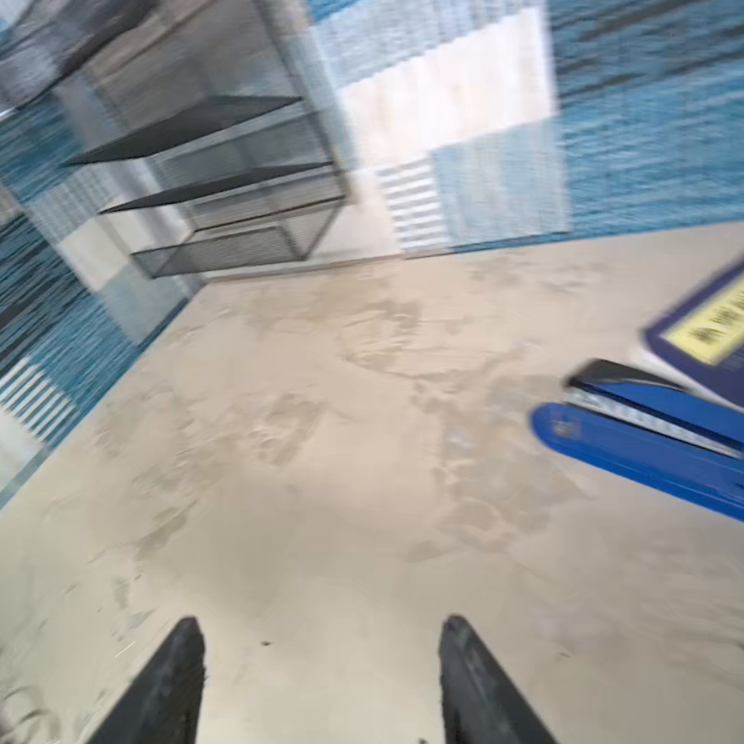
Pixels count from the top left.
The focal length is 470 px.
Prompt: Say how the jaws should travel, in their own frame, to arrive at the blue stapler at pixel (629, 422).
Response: Right by 18.7 centimeters, down by 5.9 centimeters, forward by 17.8 centimeters.

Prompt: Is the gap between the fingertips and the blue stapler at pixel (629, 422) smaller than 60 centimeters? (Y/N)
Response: Y.

